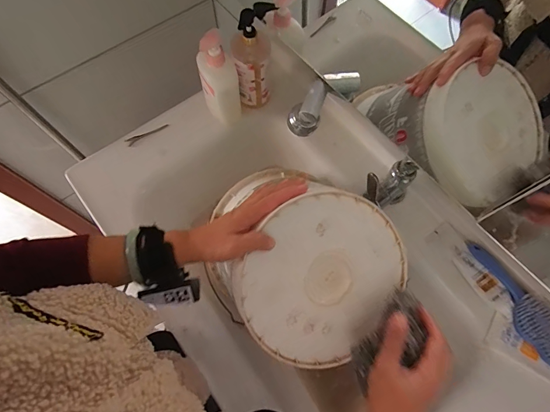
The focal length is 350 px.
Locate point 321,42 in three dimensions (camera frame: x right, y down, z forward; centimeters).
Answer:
(10.4, -36.9, 76.8)

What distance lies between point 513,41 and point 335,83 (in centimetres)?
42.2

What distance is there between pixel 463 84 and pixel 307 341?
0.42 metres

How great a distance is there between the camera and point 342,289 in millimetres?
451

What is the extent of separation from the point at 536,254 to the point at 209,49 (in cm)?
69.6

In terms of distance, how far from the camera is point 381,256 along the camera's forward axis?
1.504 feet

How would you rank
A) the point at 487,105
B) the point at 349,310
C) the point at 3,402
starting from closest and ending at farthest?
the point at 3,402
the point at 349,310
the point at 487,105

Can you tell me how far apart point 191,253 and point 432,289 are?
0.42 m

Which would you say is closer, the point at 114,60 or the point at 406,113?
the point at 406,113

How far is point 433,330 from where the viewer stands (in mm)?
387

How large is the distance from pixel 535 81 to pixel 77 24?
47.14 inches

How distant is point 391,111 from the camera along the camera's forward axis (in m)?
0.57

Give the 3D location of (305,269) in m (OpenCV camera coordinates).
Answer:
(0.039, 0.078, 0.441)

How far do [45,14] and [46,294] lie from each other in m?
0.98

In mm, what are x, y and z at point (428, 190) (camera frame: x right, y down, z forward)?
(284, -30, 642)

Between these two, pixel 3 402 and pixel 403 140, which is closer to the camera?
pixel 3 402

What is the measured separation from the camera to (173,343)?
0.51 m

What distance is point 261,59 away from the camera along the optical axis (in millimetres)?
592

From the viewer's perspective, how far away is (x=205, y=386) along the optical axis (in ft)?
1.63

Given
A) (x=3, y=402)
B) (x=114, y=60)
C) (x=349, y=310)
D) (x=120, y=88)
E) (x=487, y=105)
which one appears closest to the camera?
(x=3, y=402)

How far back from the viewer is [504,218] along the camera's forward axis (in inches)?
20.81

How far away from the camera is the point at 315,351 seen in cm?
45.6
